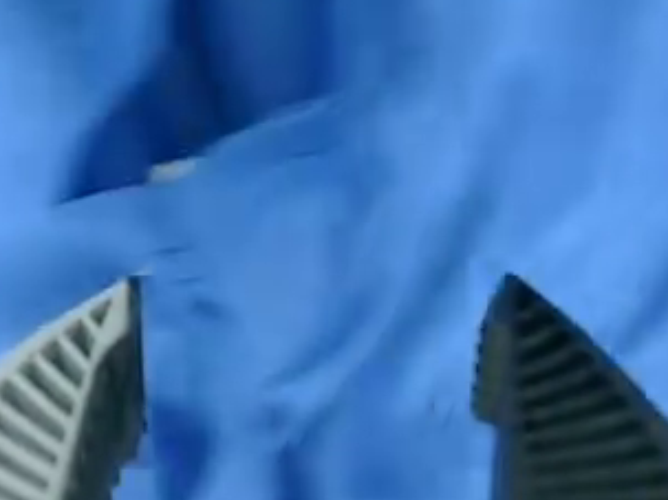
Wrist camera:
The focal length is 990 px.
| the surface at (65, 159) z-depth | 183 millimetres |
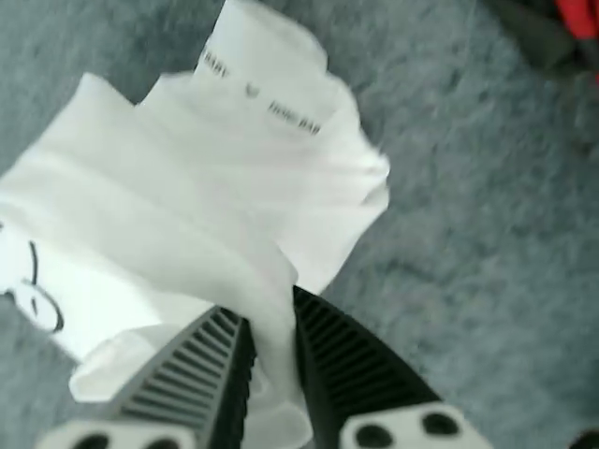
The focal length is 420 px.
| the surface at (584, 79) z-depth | 199 millimetres |
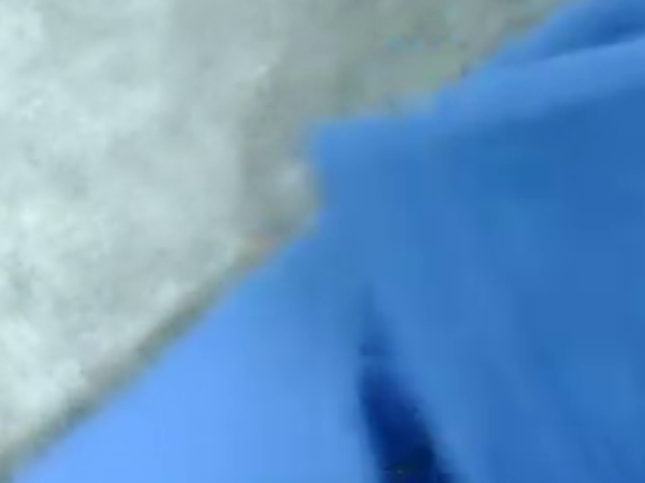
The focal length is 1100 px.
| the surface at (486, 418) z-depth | 155 millimetres |
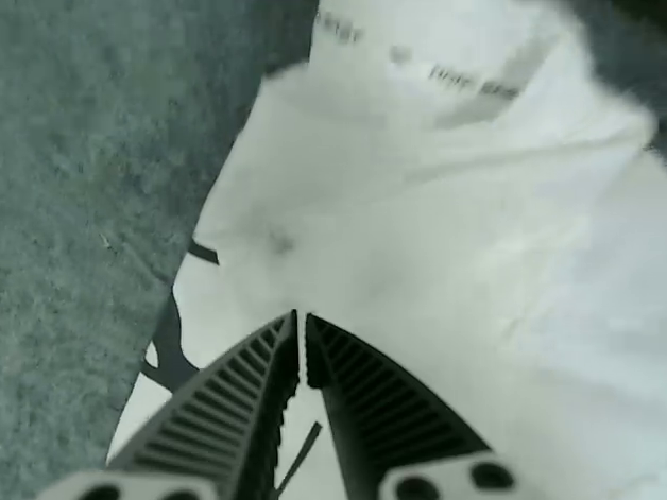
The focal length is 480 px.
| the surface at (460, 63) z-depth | 163 millimetres |
